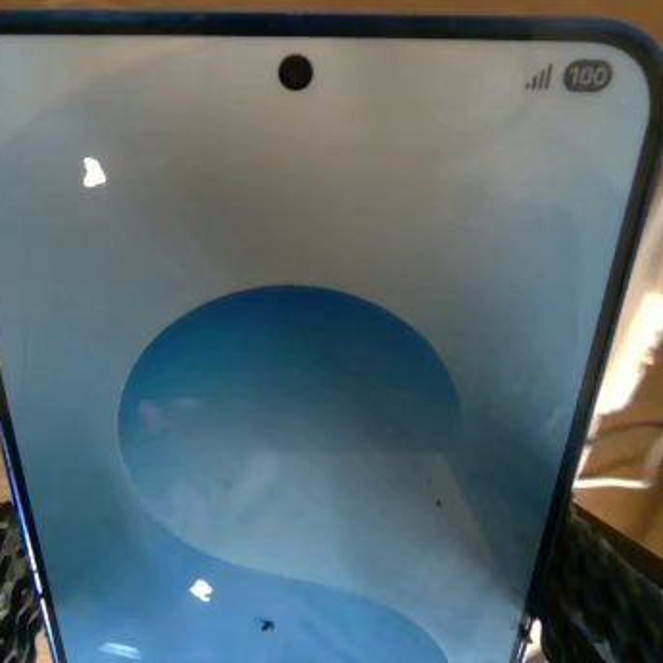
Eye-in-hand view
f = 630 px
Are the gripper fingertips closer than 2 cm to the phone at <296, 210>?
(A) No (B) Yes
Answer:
(A)
